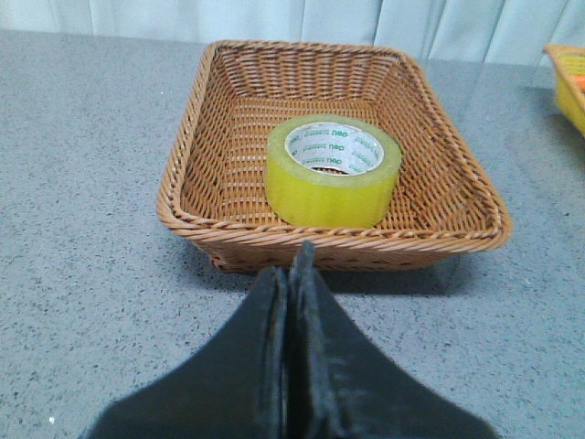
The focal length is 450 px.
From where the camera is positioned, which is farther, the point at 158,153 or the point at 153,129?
the point at 153,129

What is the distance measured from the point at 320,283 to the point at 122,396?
0.205 m

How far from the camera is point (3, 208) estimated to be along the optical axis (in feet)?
1.219

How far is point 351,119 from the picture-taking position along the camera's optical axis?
0.401 meters

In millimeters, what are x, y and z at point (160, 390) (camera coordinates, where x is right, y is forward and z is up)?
(-19, 63, -27)

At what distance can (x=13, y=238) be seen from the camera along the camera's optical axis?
0.346 m

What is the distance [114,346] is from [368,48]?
0.427 metres

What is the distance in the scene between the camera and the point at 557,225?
412 mm

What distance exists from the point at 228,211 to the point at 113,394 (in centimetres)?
16.3

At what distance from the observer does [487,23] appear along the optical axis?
28.05 inches

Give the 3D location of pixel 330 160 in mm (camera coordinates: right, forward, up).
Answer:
(34, 415, 36)

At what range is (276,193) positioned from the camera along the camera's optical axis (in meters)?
0.357

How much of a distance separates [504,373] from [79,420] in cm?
25.4

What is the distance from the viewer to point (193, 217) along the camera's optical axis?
277 mm

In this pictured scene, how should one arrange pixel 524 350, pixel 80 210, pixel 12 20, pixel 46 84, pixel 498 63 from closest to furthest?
pixel 524 350, pixel 80 210, pixel 46 84, pixel 12 20, pixel 498 63

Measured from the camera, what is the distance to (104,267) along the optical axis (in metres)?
0.330

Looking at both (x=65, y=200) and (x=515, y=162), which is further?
(x=515, y=162)
